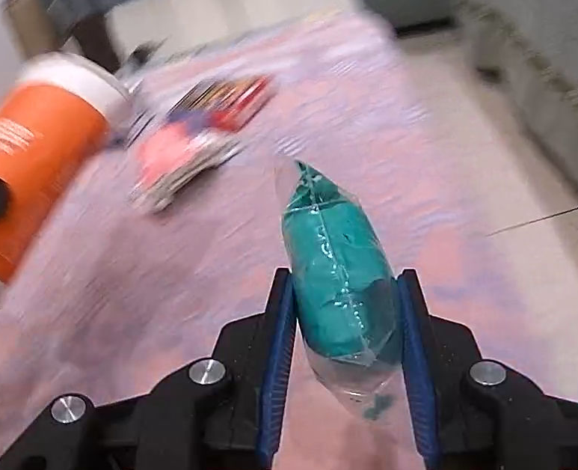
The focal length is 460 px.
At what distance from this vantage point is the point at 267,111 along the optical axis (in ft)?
1.249

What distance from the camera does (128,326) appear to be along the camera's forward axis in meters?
0.253

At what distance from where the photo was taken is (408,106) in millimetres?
324

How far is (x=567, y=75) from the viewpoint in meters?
0.584

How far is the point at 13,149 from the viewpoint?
0.175 m

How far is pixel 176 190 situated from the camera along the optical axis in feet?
1.049

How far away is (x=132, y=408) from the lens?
80mm

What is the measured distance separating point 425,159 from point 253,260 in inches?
4.83

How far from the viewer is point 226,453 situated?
0.237ft

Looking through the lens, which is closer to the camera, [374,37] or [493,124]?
[374,37]

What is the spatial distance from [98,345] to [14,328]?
0.288 feet

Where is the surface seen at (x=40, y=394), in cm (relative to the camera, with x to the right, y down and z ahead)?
(-14.7, 9.6, 23.2)

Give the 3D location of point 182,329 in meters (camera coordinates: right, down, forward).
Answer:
(-0.057, 0.051, 0.240)

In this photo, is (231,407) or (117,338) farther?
(117,338)

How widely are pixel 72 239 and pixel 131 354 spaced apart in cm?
14.4

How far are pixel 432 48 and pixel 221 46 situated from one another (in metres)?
0.910

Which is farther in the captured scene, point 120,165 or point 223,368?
point 120,165

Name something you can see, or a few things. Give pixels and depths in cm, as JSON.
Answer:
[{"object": "pink wrapper", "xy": [179, 153], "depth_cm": 32.7}, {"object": "pink patterned worktop", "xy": [157, 313], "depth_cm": 25.4}, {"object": "flat box", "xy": [231, 97], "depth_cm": 38.7}]
